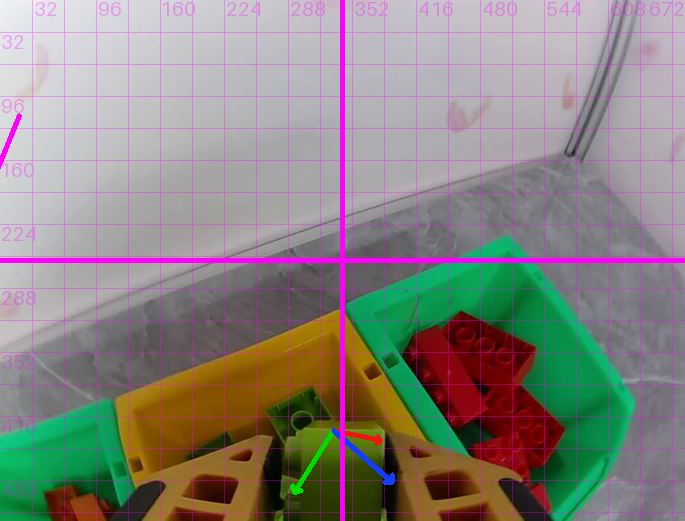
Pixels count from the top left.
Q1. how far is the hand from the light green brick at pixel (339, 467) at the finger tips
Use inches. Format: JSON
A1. {"estimate_in": 0.6}

